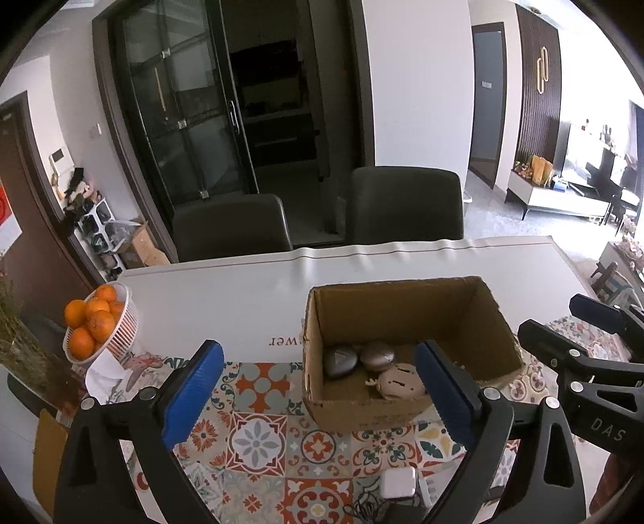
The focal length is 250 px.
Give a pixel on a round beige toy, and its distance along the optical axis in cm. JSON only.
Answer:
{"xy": [400, 385], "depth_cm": 30.7}

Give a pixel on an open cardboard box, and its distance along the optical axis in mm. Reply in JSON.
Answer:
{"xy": [475, 310], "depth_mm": 298}

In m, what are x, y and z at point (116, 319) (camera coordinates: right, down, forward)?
(-0.451, 0.101, 0.408)

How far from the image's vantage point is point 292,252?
61.0cm

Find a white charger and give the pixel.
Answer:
(398,484)

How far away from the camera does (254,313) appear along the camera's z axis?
0.485m

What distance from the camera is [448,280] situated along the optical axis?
0.290 m

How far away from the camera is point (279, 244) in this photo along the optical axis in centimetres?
64.5

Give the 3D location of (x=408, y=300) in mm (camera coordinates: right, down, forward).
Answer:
(118, 35, 311)

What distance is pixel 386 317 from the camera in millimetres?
335

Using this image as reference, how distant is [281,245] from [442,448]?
0.578 m

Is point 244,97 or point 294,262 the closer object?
point 294,262

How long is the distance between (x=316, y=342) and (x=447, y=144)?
1.385 metres

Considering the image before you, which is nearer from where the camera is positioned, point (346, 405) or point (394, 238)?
point (346, 405)

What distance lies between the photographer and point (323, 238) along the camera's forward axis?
6.109ft

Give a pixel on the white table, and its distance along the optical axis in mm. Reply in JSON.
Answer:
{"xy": [241, 294], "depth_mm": 528}

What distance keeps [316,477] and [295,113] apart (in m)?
3.285

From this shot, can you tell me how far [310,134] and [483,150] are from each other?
96.71 inches

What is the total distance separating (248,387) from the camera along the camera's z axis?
371mm

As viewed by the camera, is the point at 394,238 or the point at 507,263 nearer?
the point at 507,263

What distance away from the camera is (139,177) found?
1.259 m
